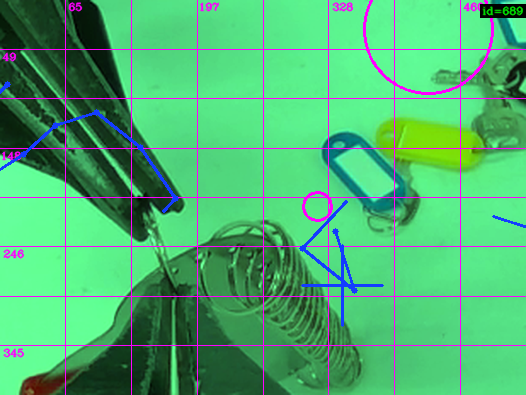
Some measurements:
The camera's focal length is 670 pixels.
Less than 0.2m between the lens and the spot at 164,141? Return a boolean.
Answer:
False
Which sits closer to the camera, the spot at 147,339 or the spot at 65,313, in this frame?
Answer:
The spot at 147,339
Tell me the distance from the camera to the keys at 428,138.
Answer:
0.323m
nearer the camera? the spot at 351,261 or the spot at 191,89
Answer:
The spot at 351,261
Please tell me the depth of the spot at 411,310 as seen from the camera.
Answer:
0.290m
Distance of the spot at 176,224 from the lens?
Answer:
0.318m
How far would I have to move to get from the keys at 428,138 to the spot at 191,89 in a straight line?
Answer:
0.123m
